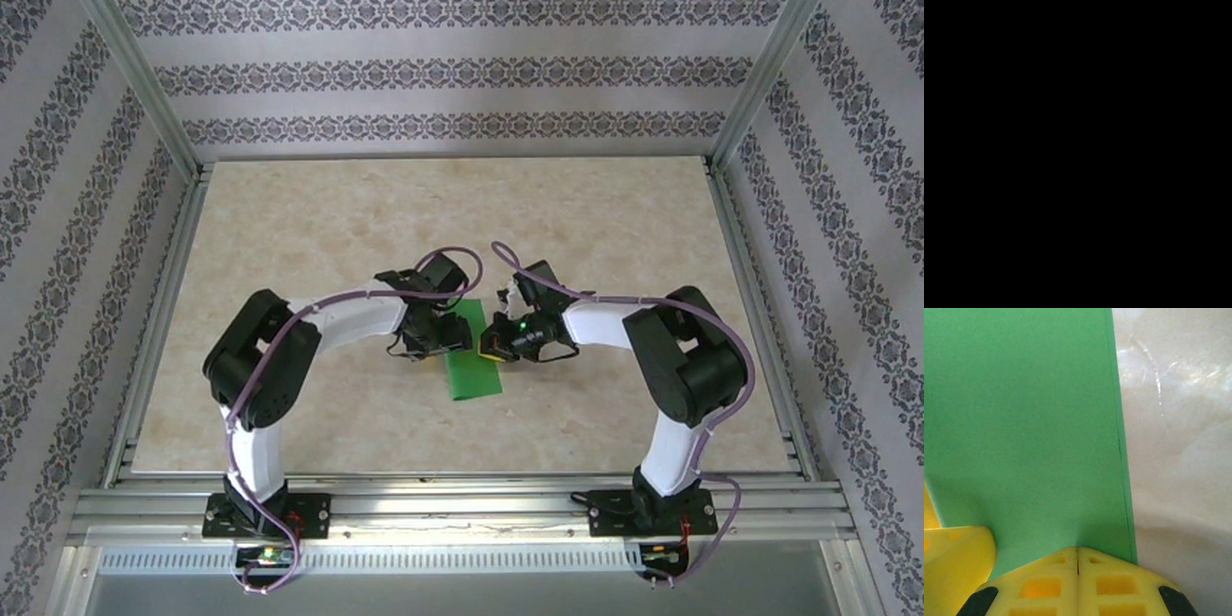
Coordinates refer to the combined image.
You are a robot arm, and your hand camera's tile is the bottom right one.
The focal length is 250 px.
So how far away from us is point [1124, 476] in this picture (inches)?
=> Estimated at 2.8 in.
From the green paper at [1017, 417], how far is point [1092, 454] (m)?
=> Best guess: 0.027 m.
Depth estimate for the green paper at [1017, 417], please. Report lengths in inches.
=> Approximately 3.1 in.
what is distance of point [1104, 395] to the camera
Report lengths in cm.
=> Close to 6.5 cm.
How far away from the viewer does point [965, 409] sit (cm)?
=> 8.7 cm or so.
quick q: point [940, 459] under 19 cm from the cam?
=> Yes
